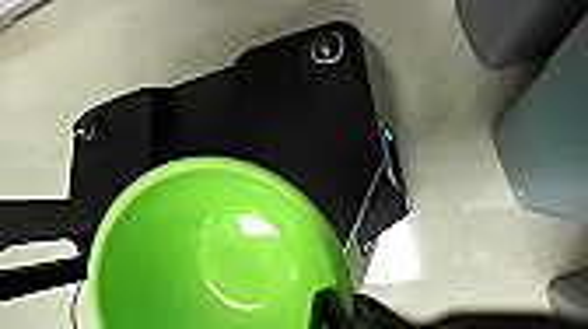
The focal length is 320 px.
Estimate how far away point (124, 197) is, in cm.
16.0
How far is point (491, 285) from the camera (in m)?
0.633
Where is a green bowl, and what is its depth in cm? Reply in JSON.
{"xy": [218, 257], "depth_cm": 18.0}
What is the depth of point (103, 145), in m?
0.652
